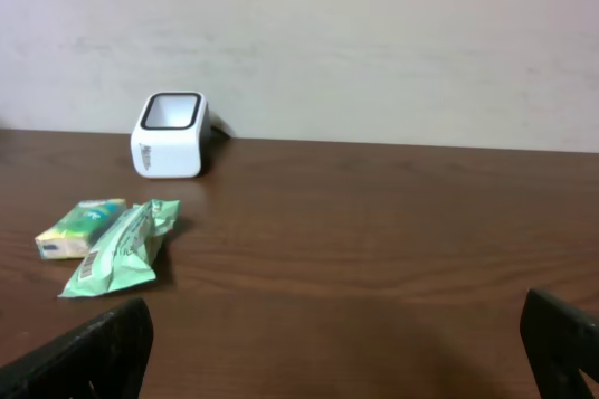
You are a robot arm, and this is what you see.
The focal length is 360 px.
Sideways adjustment for the green packet near x=115, y=266 in centimetres? Answer: left: 17.8
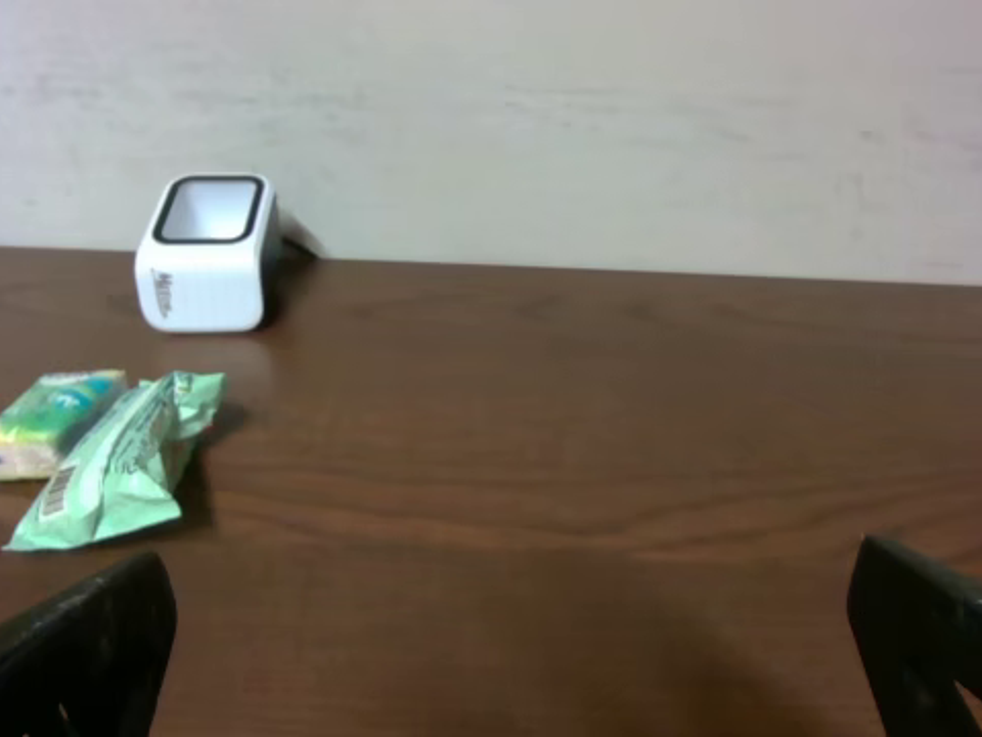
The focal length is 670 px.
Sideways adjustment for the green packet near x=107, y=494 in centimetres? Answer: left: 17.8
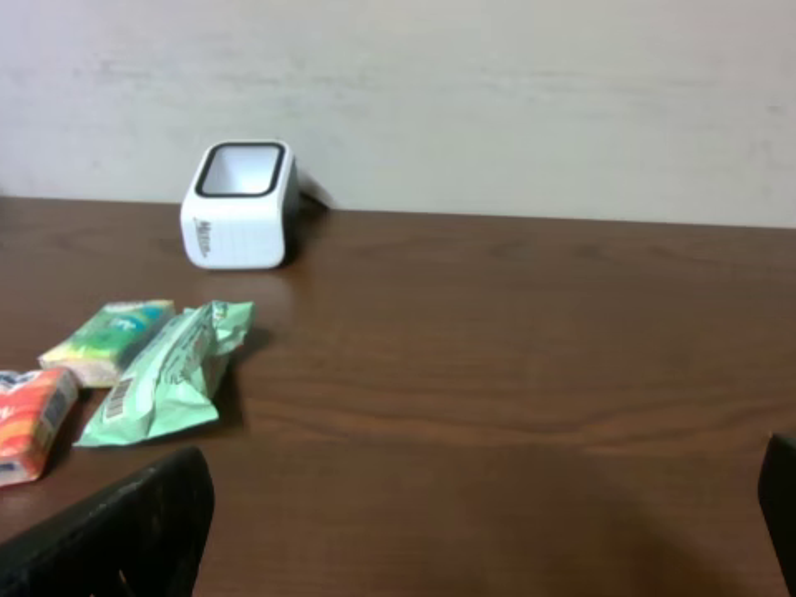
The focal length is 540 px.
Sideways adjustment for the orange tissue pack in centimetres? Answer: left: 25.9
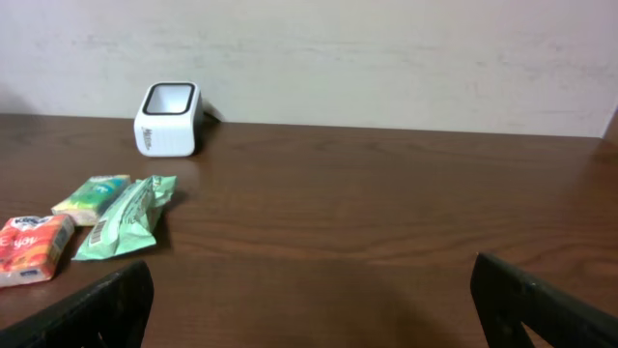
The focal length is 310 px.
Sideways adjustment for the green packet near x=121, y=233 in centimetres? Answer: left: 17.8
